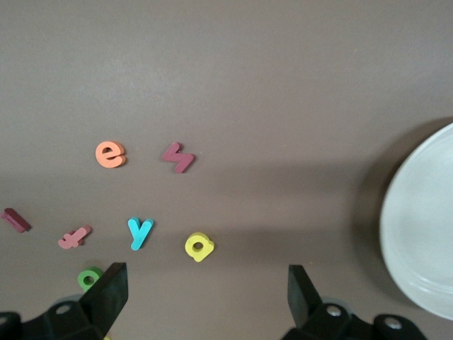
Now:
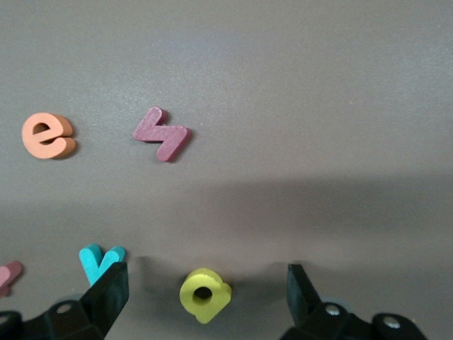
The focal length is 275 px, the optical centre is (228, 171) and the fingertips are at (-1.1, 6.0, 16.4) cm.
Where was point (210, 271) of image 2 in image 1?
[202, 234]
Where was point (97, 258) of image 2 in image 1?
[138, 224]
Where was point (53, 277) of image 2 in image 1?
[110, 235]
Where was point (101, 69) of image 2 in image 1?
[143, 117]
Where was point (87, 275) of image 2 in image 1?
[132, 234]
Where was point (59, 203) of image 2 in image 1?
[115, 192]
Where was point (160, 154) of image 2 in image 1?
[177, 169]
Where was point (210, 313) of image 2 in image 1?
[202, 256]
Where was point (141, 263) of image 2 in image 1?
[163, 228]
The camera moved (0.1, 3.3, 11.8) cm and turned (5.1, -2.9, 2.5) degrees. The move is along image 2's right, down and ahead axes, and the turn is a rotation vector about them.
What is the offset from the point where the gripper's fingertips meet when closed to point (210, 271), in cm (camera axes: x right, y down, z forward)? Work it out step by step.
Match in image 1: (202, 234)
Lens distortion: small, but the shift is too small to rely on once the turn is undone
Estimated depth ≈ 15.5 cm
Right of the camera = (x − centre x) × depth / focal length = (210 − 228) × 15.5 / 275 = -1.0 cm
Down from the camera = (y − centre y) × depth / focal length = (271 − 171) × 15.5 / 275 = 5.6 cm
From the fingertips = (right, down, depth) − fingertips = (-1.0, 5.6, 15.5) − (-1.1, 6.0, 16.4) = (0.1, -0.4, -0.9) cm
Is that point where the fingertips would close? yes
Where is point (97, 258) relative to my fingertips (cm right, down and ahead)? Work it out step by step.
Match in image 1: (138, 224)
Lens distortion: small
Corrected for the turn = (138, 224) rotated by (-5.1, 2.9, -2.5) degrees = (154, 253)
Parallax in x = 154 − 97 = 57 px
Pixels from centre = 154 − 228 = -74 px
Depth = (focal length × move right − pixels from centre × move ahead) / parallax = (275 × 0.1 − (-74) × 11.8) / 57 = (27.5 − (-873.2)) / 57 = 900.7 / 57 = 15.8 cm
Right of the camera = (x − centre x) × depth / focal length = (97 − 228) × 15.8 / 275 = -7.5 cm
Down from the camera = (y − centre y) × depth / focal length = (258 − 171) × 15.8 / 275 = 5.0 cm
From the fingertips = (right, down, depth) − fingertips = (-7.5, 5.0, 15.8) − (-1.1, 6.0, 16.4) = (-6.4, -1.0, -0.6) cm
Is that point where the fingertips would close? no
